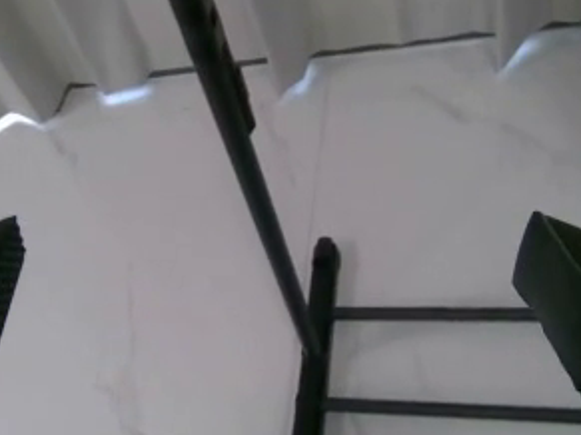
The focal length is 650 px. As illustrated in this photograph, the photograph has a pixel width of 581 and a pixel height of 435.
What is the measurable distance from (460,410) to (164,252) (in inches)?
21.38

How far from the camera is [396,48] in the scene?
1310 mm

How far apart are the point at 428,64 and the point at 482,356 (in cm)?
60.0

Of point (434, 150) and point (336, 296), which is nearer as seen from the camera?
point (336, 296)

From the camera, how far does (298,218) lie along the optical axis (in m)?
1.108

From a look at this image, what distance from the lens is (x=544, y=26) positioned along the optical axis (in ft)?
4.127

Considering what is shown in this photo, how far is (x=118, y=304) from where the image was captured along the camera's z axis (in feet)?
3.492

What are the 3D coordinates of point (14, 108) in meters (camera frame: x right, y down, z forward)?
(-0.614, -0.243, 1.407)

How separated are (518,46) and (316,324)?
0.662 m

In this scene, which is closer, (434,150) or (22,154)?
(434,150)

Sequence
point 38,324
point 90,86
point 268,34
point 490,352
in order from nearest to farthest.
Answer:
1. point 490,352
2. point 38,324
3. point 268,34
4. point 90,86

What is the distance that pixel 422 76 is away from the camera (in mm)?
1251

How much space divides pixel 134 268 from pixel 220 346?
233 millimetres

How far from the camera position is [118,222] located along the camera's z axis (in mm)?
1181

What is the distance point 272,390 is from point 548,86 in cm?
70.5

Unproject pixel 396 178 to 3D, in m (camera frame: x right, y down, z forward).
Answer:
(0.174, -0.063, 1.120)

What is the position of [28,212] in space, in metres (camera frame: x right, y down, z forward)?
(-0.515, -0.010, 1.238)

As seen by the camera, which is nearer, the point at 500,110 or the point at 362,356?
the point at 362,356

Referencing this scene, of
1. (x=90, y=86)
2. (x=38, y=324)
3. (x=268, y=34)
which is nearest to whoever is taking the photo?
(x=38, y=324)

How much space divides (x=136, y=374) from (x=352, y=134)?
0.568 meters

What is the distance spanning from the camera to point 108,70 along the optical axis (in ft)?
4.535

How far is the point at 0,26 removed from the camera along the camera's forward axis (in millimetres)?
1280

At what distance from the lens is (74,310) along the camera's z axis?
1076 mm
